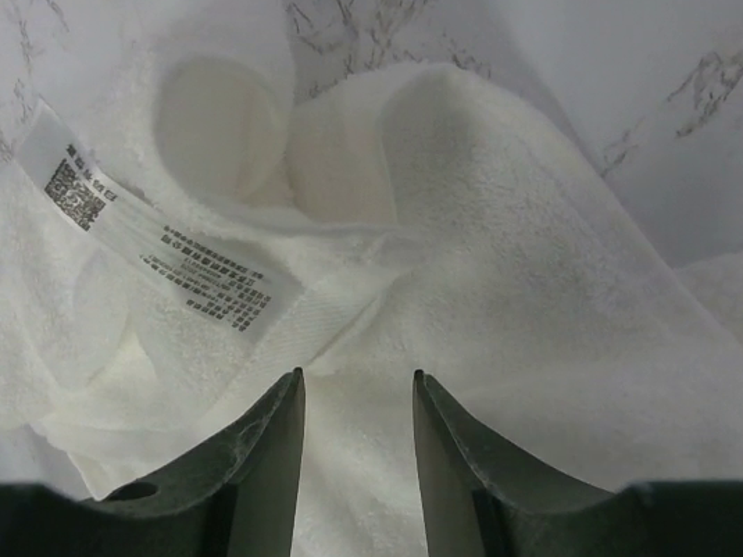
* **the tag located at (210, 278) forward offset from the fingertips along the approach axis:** 1.0 inches
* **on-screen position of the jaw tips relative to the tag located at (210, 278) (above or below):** below
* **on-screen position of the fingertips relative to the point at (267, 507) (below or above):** above
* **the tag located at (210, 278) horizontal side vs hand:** left
